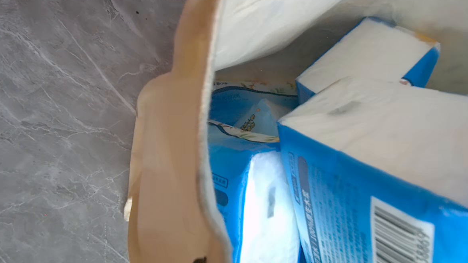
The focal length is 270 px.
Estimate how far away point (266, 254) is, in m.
0.158
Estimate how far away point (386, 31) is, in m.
0.190
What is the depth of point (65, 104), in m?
0.340
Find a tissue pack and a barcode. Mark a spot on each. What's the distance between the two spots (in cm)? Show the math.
Tissue pack: at (421, 171), depth: about 9.7 cm
Barcode: at (402, 236), depth: about 10.1 cm
Offset in the image plane: about 2.4 cm
Depth offset = 10.1 - 9.7 = 0.4 cm
Total distance = sqrt(offset in the image plane^2 + depth offset^2) = sqrt(2.4^2 + 0.4^2) = 2.4 cm
